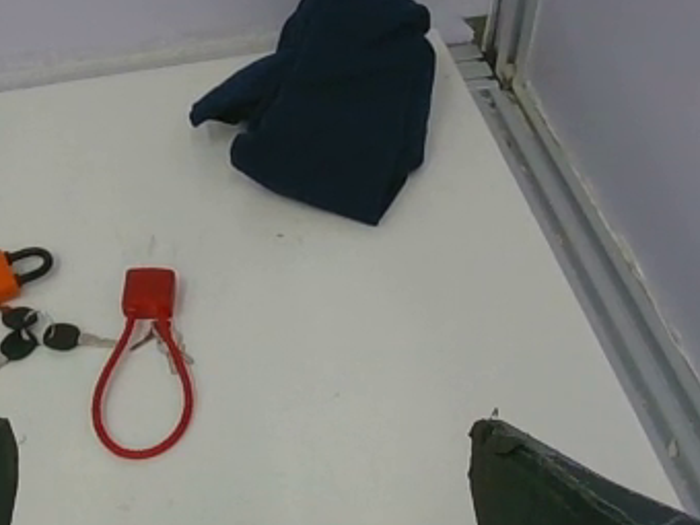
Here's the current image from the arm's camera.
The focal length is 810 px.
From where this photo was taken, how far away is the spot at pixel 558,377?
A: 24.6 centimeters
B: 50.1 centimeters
B: 50.1 centimeters
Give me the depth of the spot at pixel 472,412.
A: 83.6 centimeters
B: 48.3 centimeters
B: 48.3 centimeters
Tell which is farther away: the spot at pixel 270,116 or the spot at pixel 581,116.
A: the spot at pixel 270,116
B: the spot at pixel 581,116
B: the spot at pixel 581,116
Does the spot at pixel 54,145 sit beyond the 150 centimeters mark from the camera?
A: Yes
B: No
B: No
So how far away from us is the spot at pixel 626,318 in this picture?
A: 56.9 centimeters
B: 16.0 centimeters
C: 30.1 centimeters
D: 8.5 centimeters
A: 56.9 centimeters
